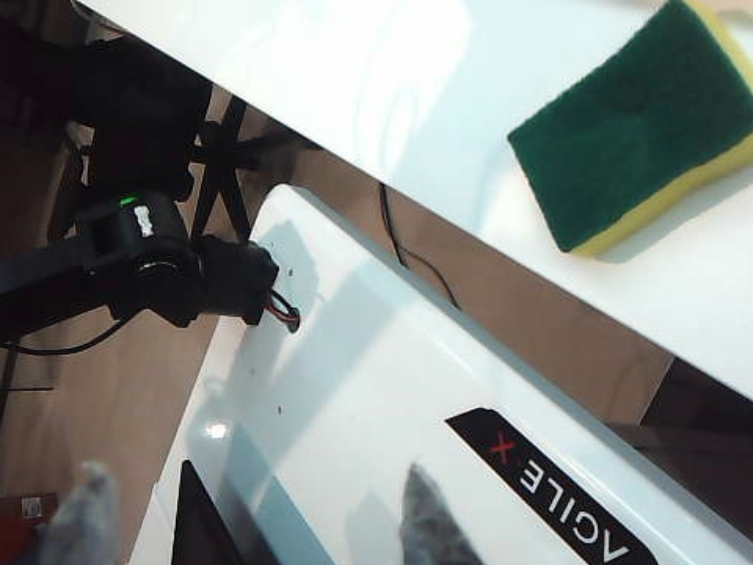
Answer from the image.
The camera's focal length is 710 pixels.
The distance between the lens and the sponge is 29.6 cm.
The sponge measures 6.8 cm across.
